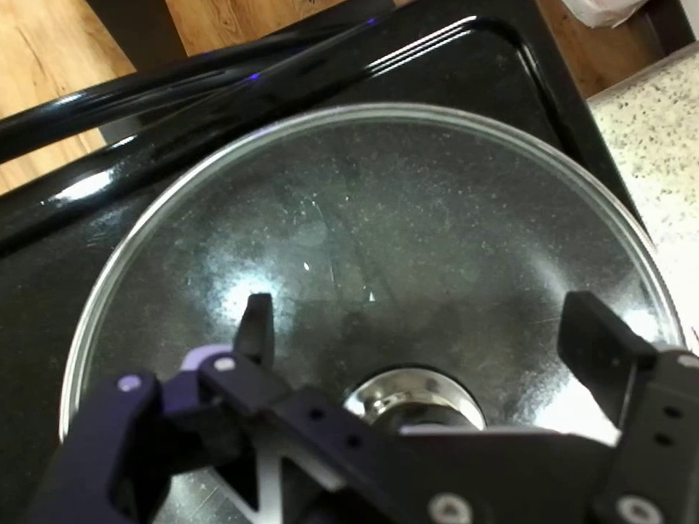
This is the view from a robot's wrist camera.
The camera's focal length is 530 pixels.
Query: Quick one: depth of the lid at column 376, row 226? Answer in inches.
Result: The depth is 10.4 in.
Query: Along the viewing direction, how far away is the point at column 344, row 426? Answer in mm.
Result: The depth is 89 mm.
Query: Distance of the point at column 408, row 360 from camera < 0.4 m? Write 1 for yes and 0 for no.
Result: 1
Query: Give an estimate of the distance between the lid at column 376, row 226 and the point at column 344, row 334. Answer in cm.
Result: Best guess: 5.8 cm.
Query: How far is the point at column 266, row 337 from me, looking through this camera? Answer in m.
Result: Roughly 0.131 m from the viewpoint.
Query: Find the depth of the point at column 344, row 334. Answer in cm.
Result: That's 27.5 cm.
